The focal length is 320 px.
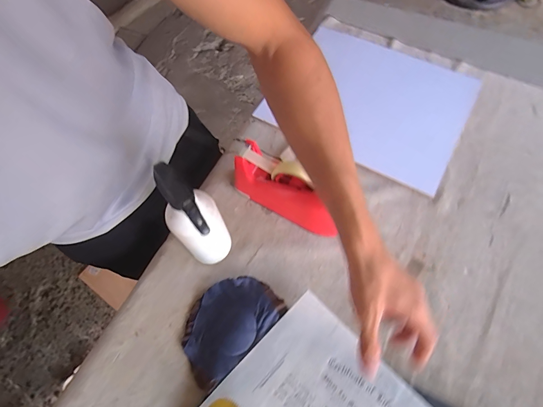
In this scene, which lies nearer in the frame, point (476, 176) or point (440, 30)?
point (476, 176)

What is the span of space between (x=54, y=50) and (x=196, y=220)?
0.654 feet

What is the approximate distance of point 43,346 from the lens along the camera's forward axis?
3.876 ft

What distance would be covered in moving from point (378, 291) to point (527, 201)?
0.45 meters

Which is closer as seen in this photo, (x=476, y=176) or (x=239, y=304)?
(x=239, y=304)

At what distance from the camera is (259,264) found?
1.742ft

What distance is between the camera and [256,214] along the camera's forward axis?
22.73 inches

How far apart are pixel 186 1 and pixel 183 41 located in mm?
1991

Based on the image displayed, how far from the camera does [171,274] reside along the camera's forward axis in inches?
20.97

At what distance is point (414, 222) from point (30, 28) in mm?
558

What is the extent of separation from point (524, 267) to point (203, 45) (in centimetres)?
200.7

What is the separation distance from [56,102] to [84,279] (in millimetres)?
1249

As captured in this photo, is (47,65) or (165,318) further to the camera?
(165,318)

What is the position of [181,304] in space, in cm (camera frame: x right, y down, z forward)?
(-14.4, 16.2, 51.3)

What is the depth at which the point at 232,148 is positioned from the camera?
25.36 inches

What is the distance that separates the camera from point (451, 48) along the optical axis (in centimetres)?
71.6

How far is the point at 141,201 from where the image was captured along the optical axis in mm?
527

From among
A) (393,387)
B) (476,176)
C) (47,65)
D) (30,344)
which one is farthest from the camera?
(30,344)

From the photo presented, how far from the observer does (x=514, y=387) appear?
1.452 ft

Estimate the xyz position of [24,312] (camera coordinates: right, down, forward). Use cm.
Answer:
(-96.0, 42.6, 124.7)

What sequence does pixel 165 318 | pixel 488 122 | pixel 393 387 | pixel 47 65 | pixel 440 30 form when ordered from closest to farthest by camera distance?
pixel 47 65 → pixel 393 387 → pixel 165 318 → pixel 488 122 → pixel 440 30

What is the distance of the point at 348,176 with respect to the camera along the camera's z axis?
0.31 m

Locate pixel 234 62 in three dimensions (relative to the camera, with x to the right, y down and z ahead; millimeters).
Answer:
(-215, -818, 1862)
